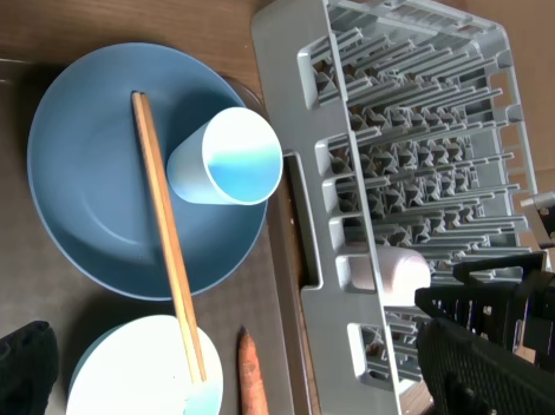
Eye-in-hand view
Please give the horizontal and the vertical move that line up the jaws with the plate at [131, 379]. I need it in mm. No need to be exact. 82 mm left and 186 mm down
Tell me the along-axis distance from the gripper's tips to the plate at [131, 379]. I need it in mm. No need to be exact. 140 mm
